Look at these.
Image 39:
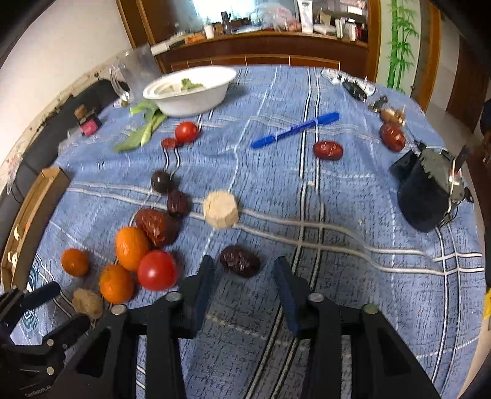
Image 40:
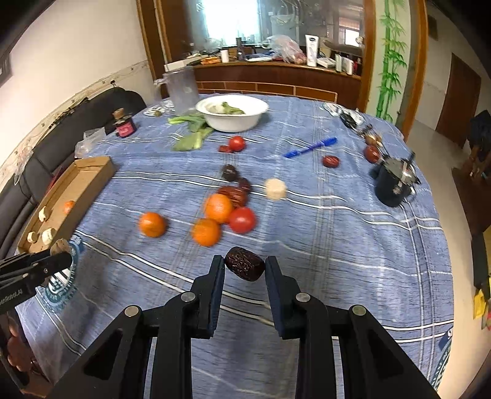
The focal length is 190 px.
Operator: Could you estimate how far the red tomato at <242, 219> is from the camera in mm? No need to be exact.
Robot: 209 mm
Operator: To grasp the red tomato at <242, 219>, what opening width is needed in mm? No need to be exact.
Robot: 32 mm
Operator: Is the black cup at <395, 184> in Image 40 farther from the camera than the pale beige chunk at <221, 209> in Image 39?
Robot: yep
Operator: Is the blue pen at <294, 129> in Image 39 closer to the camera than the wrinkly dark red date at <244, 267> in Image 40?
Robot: nope
